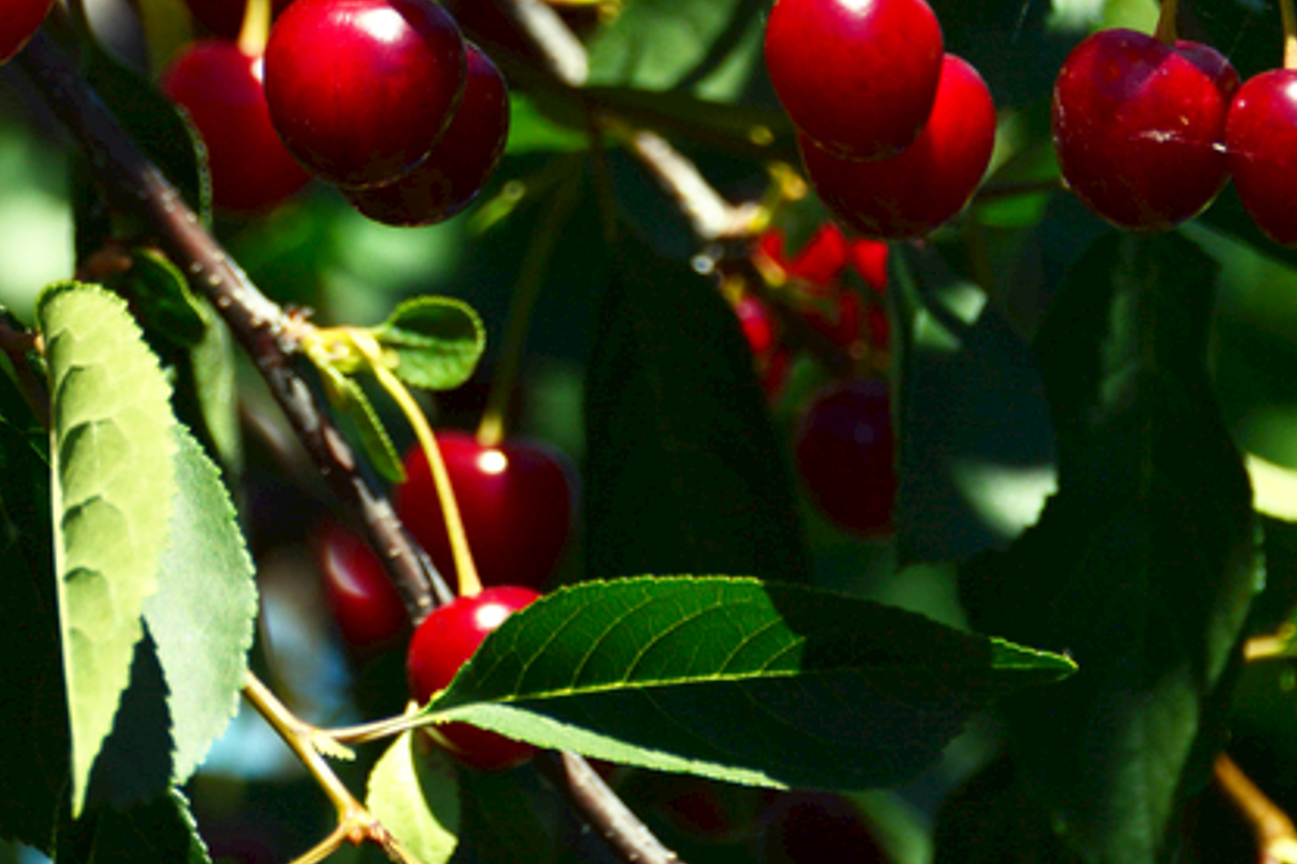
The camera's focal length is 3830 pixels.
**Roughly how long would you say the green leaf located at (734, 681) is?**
58 millimeters

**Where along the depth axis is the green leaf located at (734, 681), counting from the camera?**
362 millimeters

